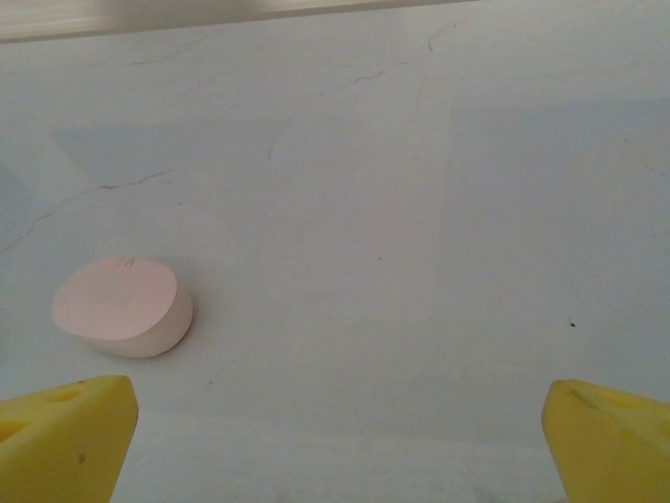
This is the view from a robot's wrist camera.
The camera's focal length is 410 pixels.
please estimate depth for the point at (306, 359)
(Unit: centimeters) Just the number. 17.0
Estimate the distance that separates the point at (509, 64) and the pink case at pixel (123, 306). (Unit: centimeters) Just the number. 28.6
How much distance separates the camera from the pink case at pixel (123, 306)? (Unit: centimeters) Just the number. 17.1
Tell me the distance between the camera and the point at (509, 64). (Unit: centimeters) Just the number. 28.6
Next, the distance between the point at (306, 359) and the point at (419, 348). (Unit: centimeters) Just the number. 4.7
